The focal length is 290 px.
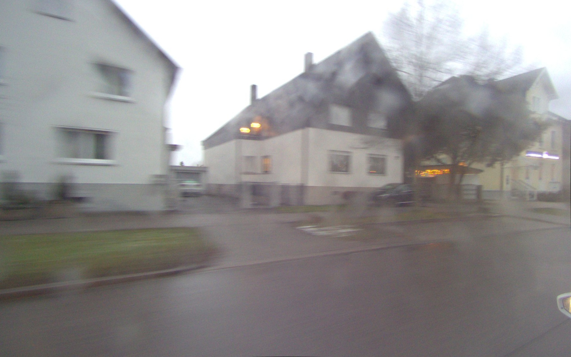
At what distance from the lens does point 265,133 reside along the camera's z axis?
2202cm

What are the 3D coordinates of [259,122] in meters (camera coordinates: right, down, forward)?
(-2.18, -4.36, 22.91)

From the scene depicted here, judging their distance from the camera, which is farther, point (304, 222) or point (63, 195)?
point (63, 195)

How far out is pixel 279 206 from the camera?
1514 cm

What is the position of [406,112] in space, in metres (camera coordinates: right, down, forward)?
(4.64, -2.56, 11.44)

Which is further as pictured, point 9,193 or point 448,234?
point 9,193

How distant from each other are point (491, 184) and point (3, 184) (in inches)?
1354

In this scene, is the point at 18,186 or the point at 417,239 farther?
the point at 18,186

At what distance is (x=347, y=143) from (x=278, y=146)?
4641mm

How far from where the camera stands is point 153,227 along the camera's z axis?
26.4ft

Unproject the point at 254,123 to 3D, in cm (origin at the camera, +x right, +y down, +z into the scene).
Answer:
(-265, -439, 2336)

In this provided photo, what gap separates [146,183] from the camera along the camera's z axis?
509 inches

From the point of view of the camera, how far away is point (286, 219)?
35.4ft

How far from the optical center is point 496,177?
2824 centimetres

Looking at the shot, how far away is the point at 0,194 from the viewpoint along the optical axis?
1057 cm

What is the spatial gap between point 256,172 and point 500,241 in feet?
56.0

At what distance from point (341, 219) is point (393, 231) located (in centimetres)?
192

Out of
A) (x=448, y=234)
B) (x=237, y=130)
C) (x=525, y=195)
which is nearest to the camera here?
(x=448, y=234)

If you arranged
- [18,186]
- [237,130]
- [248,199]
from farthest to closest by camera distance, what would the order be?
[237,130] > [248,199] > [18,186]

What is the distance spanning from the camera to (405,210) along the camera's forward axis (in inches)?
503

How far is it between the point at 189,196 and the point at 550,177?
3872cm

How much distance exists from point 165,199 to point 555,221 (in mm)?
17802

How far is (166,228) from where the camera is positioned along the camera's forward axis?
796 cm
